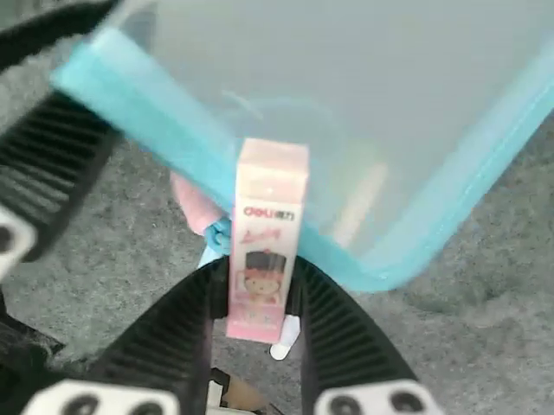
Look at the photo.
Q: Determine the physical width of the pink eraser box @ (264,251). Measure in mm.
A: Close to 18 mm.
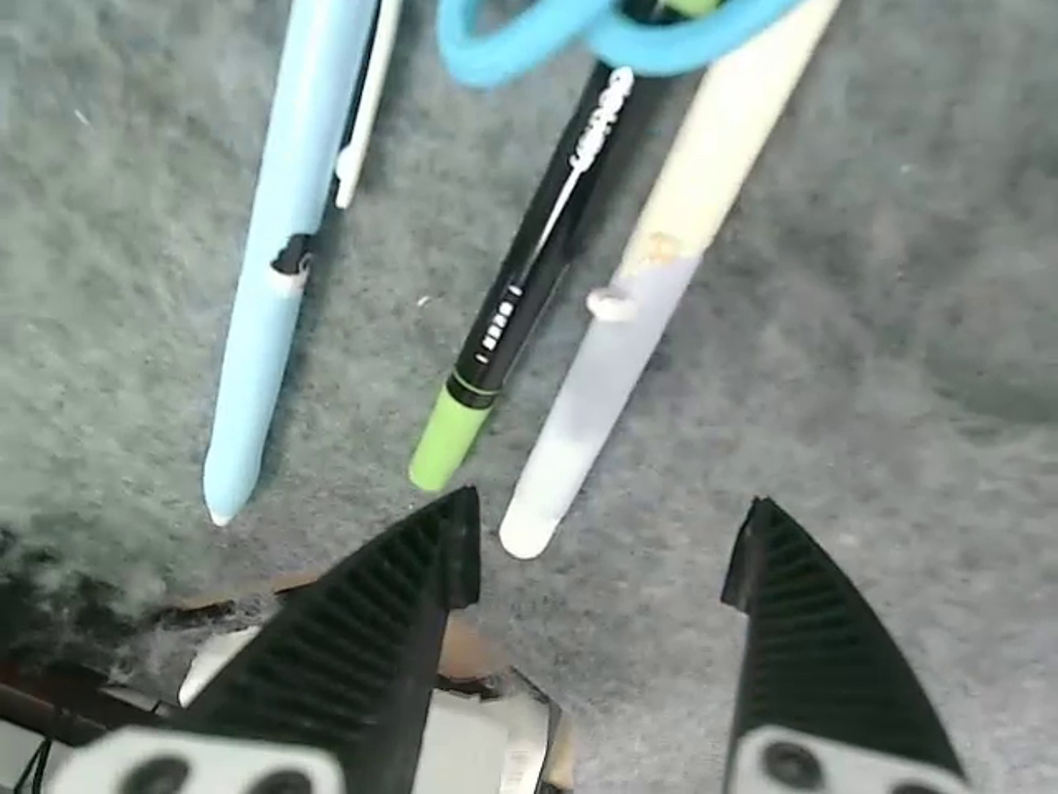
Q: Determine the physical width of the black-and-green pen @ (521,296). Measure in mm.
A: Close to 11 mm.
